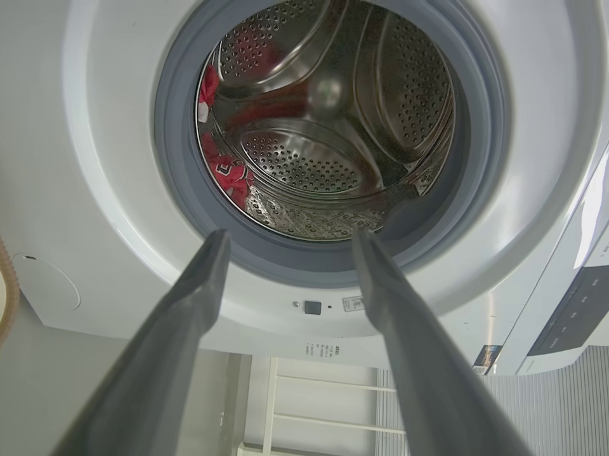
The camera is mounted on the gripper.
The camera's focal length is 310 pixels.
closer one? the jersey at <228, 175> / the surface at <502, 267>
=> the surface at <502, 267>
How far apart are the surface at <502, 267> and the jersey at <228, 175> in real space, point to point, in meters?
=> 0.376 meters
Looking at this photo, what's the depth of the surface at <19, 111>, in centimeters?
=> 29.9 centimeters
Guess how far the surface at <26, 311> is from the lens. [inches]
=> 19.7 inches
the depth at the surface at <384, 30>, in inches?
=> 22.0 inches
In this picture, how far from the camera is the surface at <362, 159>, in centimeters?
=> 71.3 centimeters
